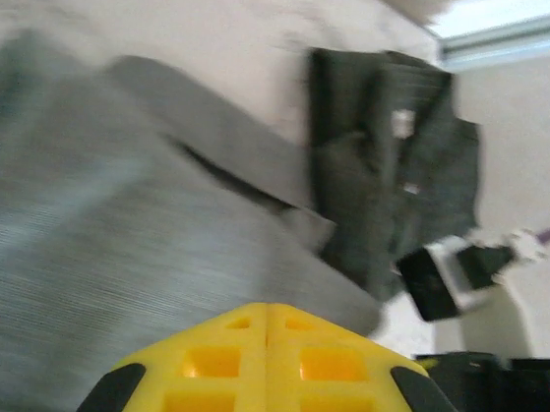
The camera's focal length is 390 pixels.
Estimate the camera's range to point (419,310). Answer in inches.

9.1 inches.

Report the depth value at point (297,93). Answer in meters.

0.263 meters.

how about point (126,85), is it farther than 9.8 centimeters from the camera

Yes.

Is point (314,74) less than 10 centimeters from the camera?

No.

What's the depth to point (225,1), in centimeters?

20.8 centimeters.

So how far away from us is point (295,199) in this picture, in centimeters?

24.9 centimeters.

